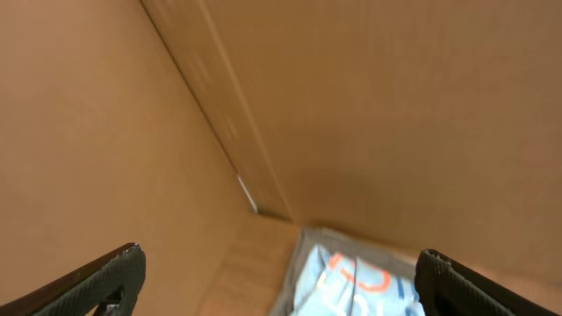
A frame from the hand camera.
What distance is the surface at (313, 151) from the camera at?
The surface at (313, 151) sits about 0.456 m away.
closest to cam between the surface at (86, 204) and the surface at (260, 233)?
The surface at (86, 204) is closer to the camera.
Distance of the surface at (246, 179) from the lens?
Depth: 0.614 m.
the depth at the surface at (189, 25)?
That's 0.383 m.
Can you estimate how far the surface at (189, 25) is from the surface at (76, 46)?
Estimated: 0.135 m.
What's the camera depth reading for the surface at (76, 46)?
It's about 0.327 m away.
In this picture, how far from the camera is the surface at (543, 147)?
Estimated at 0.309 m.
